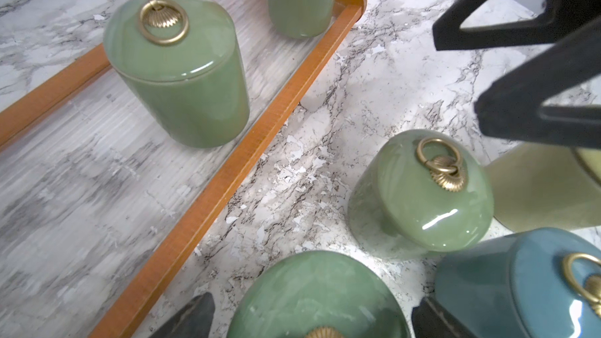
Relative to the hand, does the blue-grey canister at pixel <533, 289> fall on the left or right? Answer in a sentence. The lateral correction needed for the blue-grey canister at pixel <533, 289> is to the right.
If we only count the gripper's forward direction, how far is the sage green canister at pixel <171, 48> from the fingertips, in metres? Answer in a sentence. Ignoring sideways offset, the sage green canister at pixel <171, 48> is ahead of the fingertips along the tool axis by 0.077 metres.
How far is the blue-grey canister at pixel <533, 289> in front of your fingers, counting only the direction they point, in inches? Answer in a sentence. In the gripper's forward direction, the gap from the tips to the blue-grey canister at pixel <533, 289> measures 0.7 inches.
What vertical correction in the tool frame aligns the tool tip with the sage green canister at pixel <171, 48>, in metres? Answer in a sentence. The up/down move of the end effector in its own frame that lines it up with the sage green canister at pixel <171, 48> is 0.092 metres up.
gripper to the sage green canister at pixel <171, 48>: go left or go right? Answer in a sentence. The lateral correction needed for the sage green canister at pixel <171, 48> is to the left.
